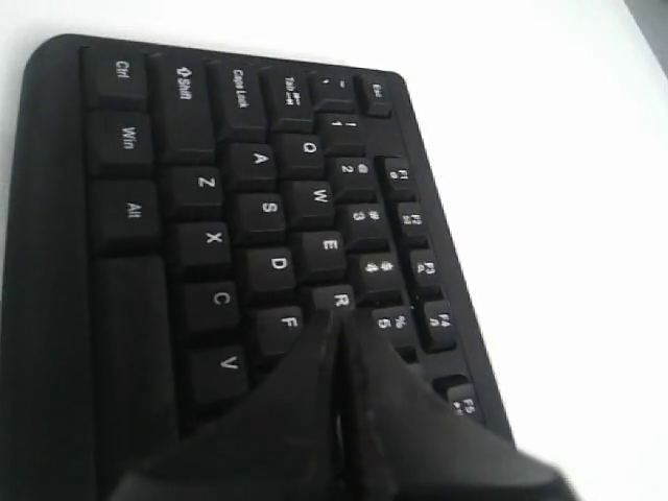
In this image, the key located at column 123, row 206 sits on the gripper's left.
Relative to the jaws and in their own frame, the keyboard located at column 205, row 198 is 4.0 centimetres to the left, 2.8 centimetres up and 5.0 centimetres forward.
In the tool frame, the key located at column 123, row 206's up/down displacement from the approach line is 2.9 centimetres up.
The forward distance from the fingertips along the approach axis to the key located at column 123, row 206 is 4.0 centimetres.
